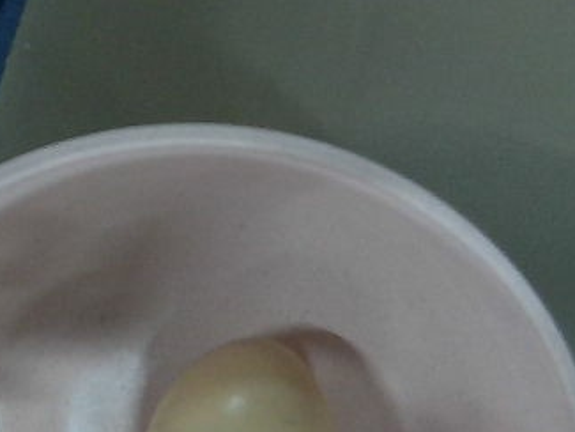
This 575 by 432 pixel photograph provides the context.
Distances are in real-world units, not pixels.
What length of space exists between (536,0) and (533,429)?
10.6 centimetres

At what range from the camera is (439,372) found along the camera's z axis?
0.185 m

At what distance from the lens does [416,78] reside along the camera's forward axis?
0.682 feet

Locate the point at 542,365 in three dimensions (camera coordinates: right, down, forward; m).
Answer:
(0.046, 0.027, 0.154)

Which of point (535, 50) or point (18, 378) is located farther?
point (535, 50)

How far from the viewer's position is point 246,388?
0.177 meters

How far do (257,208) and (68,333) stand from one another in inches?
2.22

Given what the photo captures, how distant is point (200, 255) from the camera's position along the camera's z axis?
0.192 metres

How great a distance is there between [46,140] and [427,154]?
0.094 meters

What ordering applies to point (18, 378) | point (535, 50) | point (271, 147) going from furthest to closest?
1. point (535, 50)
2. point (18, 378)
3. point (271, 147)

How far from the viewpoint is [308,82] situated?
203mm

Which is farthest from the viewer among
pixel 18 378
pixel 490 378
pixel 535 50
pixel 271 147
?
pixel 535 50

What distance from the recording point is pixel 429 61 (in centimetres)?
20.8

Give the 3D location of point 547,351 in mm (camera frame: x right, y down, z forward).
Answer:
(46, 24, 151)

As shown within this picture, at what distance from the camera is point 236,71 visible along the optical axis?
0.200 m

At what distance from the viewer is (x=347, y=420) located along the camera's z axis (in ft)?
0.673

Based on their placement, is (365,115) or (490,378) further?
(365,115)

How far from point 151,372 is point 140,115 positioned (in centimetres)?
6.3

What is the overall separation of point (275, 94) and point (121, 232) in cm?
5.2

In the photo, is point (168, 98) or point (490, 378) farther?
point (168, 98)

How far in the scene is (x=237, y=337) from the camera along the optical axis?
0.201 m

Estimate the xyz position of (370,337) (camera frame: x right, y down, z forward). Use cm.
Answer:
(1.9, 2.9, 19.7)

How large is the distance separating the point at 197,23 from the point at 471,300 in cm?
9.2
